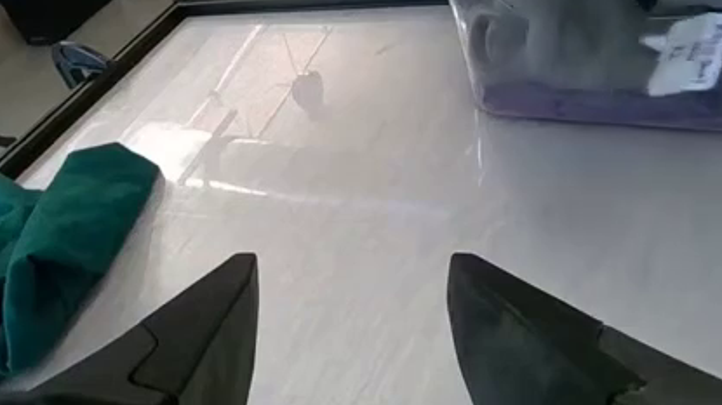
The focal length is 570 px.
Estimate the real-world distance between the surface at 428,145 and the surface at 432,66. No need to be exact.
0.10m
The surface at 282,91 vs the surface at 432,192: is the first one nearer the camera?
No
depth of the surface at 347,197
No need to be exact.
0.40m
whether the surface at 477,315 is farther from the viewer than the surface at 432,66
No
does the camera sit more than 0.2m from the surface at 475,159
Yes
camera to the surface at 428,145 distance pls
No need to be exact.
0.42m
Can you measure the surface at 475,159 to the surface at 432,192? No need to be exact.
0.04m
